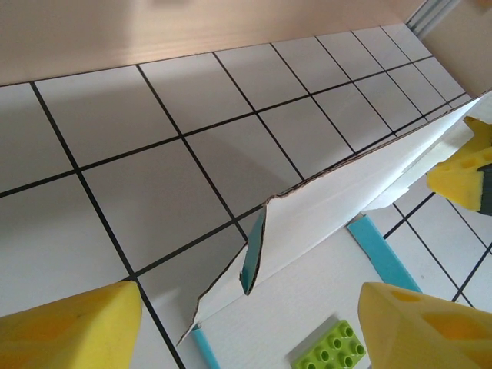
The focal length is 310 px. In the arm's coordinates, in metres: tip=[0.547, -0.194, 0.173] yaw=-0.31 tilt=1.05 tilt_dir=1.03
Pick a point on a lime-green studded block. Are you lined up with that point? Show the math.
Lime-green studded block: pixel (330, 350)
Where the gripper would land if lowered straight down: (166, 338)
Error right in the image ≈ 0.134 m
Error up in the image ≈ -0.004 m
Image right, in the arm's axes = (cos(yaw), sin(yaw)) = (cos(-0.31), sin(-0.31)) = (0.952, -0.305)
Image up, in the arm's axes = (-sin(yaw), cos(yaw)) = (0.305, 0.952)
Move = error right * image right + error up * image up = 0.134 * (0.952, -0.305) + (-0.004) * (0.305, 0.952) = (0.126, -0.045) m
Goal = tip + move = (0.547, -0.194) + (0.126, -0.045) = (0.673, -0.239) m
Length of the move = sqrt(0.126^2 + (-0.045)^2) = 0.134 m
Lined up (within 0.02 m)? 0.134 >= 0.02, so no
